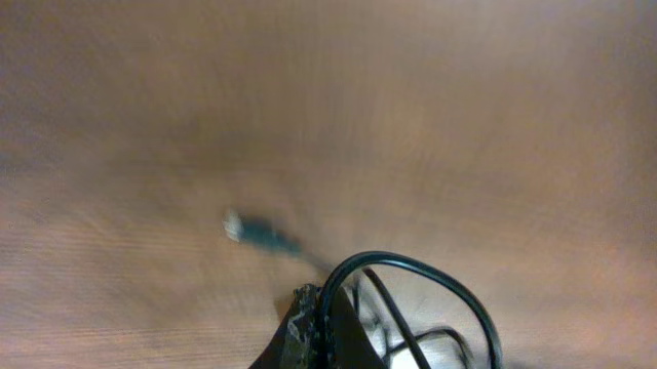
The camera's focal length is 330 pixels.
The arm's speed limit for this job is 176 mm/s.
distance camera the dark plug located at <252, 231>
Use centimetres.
19.7cm
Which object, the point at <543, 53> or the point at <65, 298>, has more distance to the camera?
The point at <543, 53>
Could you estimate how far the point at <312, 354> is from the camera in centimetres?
6.1cm
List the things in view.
Brown surface, black cables, dark connector with a pale tip, black gripper parts
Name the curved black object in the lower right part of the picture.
A black cable
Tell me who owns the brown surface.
I can't tell who owns it from the photo.
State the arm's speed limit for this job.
The arm's speed limit for this job is 176 mm/s.
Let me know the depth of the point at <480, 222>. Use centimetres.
28.4cm
